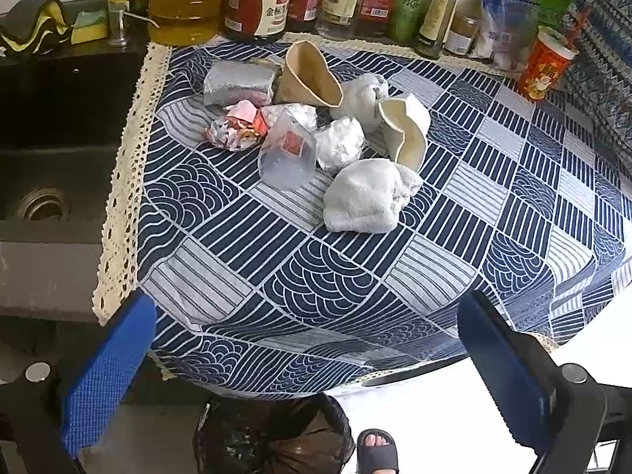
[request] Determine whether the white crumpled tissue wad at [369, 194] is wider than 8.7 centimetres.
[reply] no
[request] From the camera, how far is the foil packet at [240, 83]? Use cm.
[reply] 38.2 centimetres
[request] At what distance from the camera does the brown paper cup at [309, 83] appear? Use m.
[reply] 0.402 metres
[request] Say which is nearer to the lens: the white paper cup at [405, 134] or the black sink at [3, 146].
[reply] the white paper cup
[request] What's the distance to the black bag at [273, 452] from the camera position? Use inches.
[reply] 22.1 inches
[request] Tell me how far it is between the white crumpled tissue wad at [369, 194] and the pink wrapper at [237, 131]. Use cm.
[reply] 14.7 centimetres
